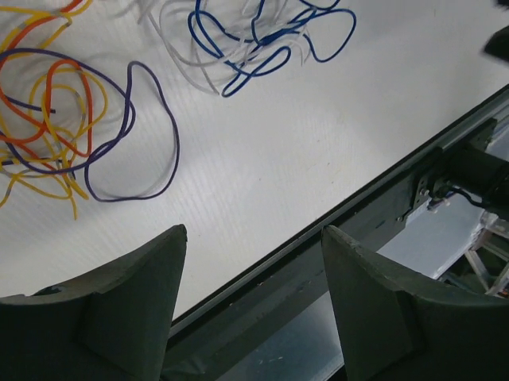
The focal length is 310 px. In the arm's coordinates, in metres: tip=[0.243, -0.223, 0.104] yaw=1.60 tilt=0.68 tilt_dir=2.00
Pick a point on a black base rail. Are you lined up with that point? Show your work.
Black base rail: pixel (382, 207)
Spot straight below the gripper: (175, 157)
Gap right in the picture ≈ 0.273 m
Gap up in the picture ≈ -0.166 m
Picture right, in the arm's axes = (cos(yaw), sin(yaw)) = (cos(1.60), sin(1.60)) = (-0.029, 1.000)
Picture up, in the arm's axes = (-sin(yaw), cos(yaw)) = (-1.000, -0.029)
Move = gap right · picture right + gap up · picture up = 0.273 · (-0.029, 1.000) + (-0.166) · (-1.000, -0.029) = (0.158, 0.278) m
Target = tip + move = (0.243, -0.223) + (0.158, 0.278) = (0.401, 0.055) m
Length of the move = √(0.158² + 0.278²) = 0.320 m
Lined up (within 0.02 m)? 0.320 ≥ 0.02, so no
